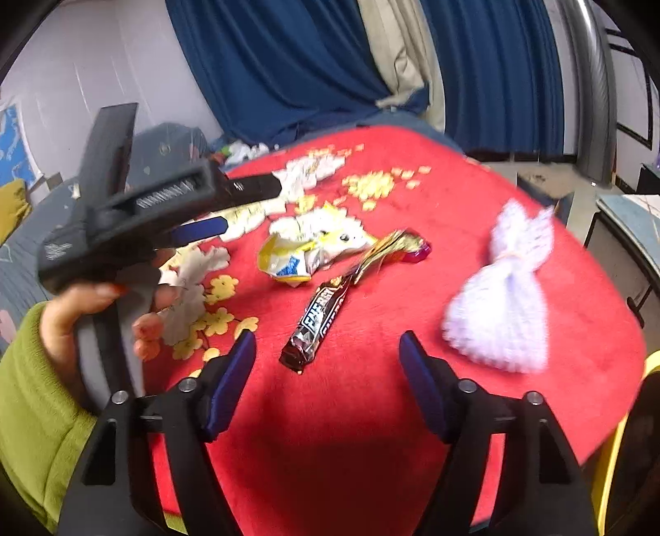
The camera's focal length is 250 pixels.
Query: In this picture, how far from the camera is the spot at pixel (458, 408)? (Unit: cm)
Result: Its depth is about 6.8 centimeters.
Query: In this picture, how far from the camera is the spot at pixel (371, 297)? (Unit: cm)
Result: Its depth is about 18.9 centimeters.
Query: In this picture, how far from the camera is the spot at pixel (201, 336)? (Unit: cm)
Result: Its depth is about 20.1 centimeters.
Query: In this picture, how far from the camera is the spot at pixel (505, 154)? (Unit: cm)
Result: Its depth is about 147.9 centimeters.
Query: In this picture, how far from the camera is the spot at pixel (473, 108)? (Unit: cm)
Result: Its depth is about 126.0 centimeters.
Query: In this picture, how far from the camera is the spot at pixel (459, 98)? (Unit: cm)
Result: Its depth is about 122.6 centimeters.
